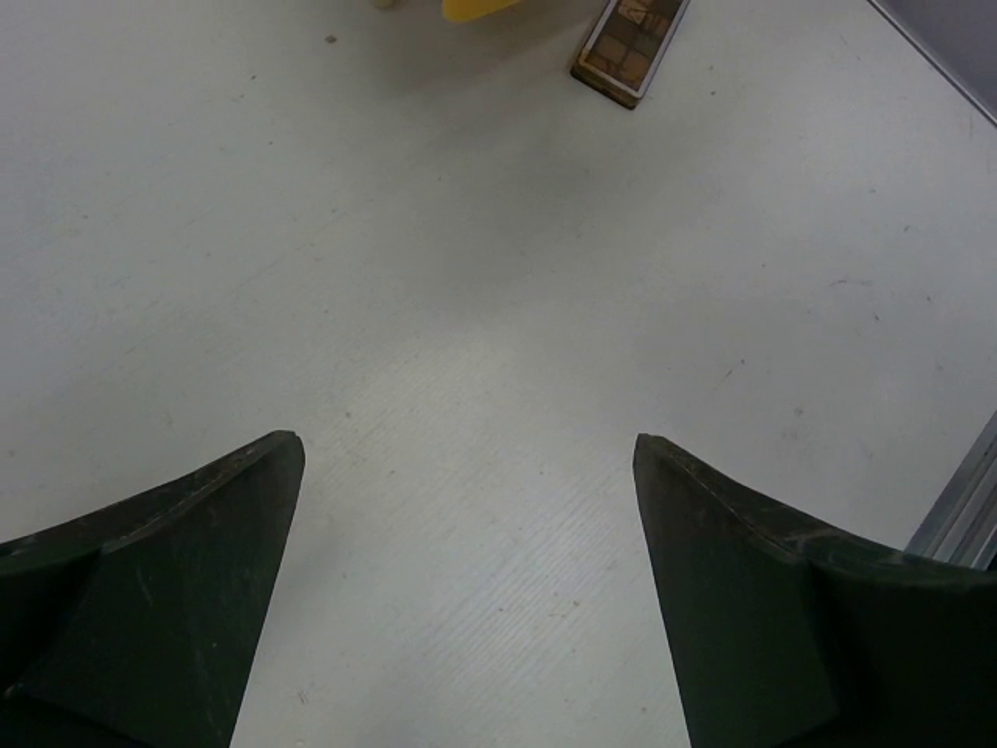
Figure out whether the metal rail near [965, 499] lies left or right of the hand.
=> right
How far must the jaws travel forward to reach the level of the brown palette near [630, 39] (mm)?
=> 372 millimetres
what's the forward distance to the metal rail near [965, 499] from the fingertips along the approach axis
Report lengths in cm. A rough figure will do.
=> 11 centimetres
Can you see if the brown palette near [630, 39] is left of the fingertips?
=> no
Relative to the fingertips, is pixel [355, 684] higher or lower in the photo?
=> lower
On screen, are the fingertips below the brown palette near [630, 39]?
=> yes
